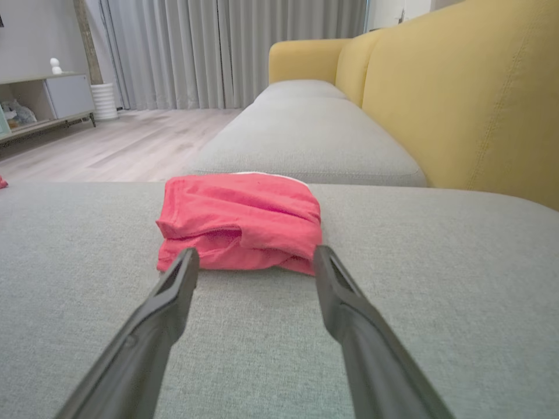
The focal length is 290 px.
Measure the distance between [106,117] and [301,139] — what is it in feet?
9.887

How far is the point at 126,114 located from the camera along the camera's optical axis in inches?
130.50

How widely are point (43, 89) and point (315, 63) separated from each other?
224.2 cm

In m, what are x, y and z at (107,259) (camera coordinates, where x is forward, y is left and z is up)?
(0.260, 0.167, -0.048)

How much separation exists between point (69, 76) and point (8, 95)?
0.489 m

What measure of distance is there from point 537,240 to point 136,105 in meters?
4.132

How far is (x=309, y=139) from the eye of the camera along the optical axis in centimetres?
74.2

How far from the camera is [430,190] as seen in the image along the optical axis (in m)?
0.464

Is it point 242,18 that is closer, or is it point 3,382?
point 3,382

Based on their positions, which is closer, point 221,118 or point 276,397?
point 276,397

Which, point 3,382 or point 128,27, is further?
point 128,27

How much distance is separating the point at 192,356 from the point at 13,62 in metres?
3.155

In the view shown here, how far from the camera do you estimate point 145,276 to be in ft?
0.795

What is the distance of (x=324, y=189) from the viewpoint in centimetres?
44.0

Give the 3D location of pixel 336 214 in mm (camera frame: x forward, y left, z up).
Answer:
(355, -68, -7)

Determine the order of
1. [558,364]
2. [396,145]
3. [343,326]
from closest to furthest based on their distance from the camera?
[343,326]
[558,364]
[396,145]

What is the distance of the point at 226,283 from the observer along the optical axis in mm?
237

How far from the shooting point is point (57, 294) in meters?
0.220

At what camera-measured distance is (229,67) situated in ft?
11.174

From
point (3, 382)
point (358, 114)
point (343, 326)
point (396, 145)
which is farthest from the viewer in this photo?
point (358, 114)

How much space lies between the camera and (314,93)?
5.540ft

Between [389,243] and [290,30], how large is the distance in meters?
3.535

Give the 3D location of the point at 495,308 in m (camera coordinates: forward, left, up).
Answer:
(0.231, -0.169, -0.078)
